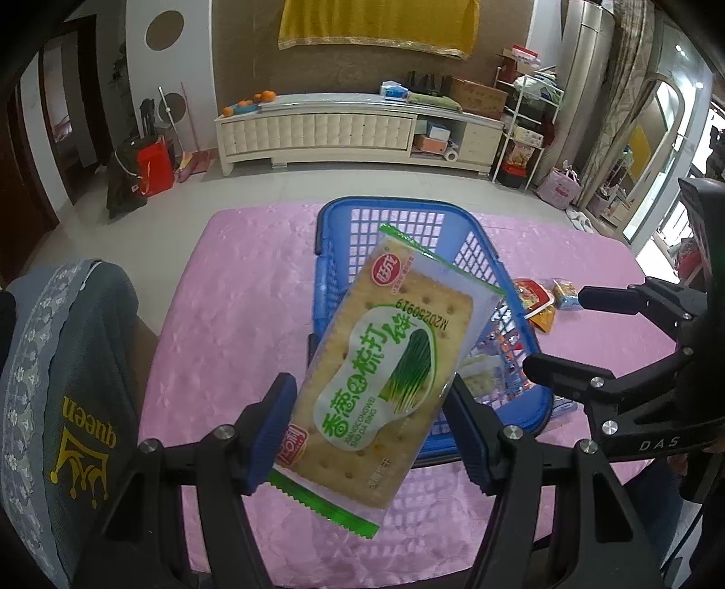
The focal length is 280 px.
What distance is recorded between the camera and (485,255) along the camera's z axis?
26.2 cm

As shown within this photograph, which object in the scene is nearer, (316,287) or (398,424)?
(398,424)

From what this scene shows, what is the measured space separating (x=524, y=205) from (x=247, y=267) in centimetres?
169.6

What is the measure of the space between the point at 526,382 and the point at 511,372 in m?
0.02

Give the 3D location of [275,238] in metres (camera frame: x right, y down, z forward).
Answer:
(-0.148, -0.105, 0.425)

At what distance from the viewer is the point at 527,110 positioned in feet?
3.82

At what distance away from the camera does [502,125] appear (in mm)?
1296

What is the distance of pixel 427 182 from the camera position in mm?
1449

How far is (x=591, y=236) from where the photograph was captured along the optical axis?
55.4 centimetres

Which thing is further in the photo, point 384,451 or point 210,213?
point 210,213

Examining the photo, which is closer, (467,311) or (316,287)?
(467,311)

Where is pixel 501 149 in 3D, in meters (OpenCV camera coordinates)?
(0.864, -0.993, 1.435)

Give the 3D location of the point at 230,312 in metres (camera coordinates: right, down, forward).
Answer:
(-0.179, 0.011, 0.333)

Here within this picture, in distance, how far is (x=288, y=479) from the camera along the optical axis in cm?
9.3

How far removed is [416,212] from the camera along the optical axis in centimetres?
30.2

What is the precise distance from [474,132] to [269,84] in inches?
51.21

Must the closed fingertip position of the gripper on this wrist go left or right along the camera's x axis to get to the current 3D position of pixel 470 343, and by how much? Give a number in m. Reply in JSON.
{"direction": "right", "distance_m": 0.042}

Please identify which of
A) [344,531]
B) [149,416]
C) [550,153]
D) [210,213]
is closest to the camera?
[344,531]

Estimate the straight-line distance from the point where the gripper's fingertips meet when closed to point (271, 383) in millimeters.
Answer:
191

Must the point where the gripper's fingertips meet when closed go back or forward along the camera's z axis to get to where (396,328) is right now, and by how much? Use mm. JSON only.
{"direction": "back", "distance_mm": 22}

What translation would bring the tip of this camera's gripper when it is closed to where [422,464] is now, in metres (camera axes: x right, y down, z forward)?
(0.032, 0.057, 0.007)

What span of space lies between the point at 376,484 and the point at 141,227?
165.3cm

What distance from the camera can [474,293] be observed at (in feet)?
0.37

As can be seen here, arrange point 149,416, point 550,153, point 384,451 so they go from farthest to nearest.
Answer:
1. point 550,153
2. point 149,416
3. point 384,451

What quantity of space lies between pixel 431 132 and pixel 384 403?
167.4 centimetres

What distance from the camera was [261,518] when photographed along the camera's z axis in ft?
0.63

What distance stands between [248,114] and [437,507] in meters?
1.66
